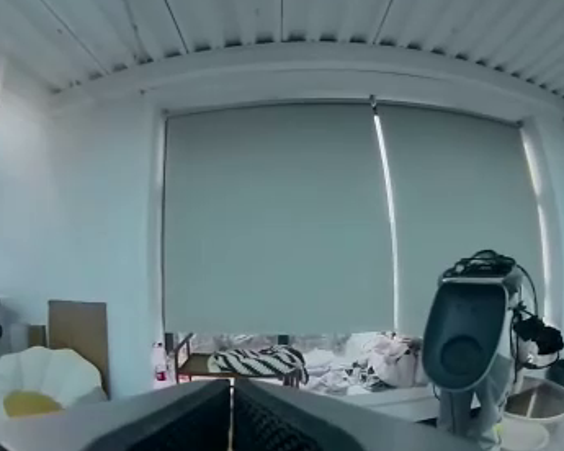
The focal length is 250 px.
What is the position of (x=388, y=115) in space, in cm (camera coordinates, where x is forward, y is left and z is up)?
(193.9, -87.3, 90.0)

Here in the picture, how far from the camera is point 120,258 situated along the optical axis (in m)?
1.467

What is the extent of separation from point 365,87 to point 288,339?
6.588 ft

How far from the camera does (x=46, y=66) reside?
1289 millimetres

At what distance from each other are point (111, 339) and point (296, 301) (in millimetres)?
1361

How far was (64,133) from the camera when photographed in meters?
1.616

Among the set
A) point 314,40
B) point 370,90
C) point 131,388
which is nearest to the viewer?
point 131,388

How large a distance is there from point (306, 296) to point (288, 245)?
37.3 cm

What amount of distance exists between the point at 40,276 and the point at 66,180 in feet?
2.765

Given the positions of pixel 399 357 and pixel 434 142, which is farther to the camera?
pixel 434 142

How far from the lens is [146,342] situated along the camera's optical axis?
137.3cm

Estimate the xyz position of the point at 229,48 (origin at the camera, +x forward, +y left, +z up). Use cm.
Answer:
(167.7, 34.4, 136.1)

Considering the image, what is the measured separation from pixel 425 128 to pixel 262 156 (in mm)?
1376

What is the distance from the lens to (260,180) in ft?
5.869

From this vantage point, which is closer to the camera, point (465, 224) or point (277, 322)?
point (277, 322)

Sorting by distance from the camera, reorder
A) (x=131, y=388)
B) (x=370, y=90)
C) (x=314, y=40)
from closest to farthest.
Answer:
(x=131, y=388) < (x=314, y=40) < (x=370, y=90)

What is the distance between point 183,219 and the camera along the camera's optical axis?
172.5 centimetres

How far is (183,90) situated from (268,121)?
70.6cm

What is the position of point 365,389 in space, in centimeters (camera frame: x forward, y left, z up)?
(143.4, -60.3, -107.6)

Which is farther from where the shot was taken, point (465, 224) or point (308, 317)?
point (465, 224)

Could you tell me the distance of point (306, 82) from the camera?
180.9cm

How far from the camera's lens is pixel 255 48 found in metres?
1.683

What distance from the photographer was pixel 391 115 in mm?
1940
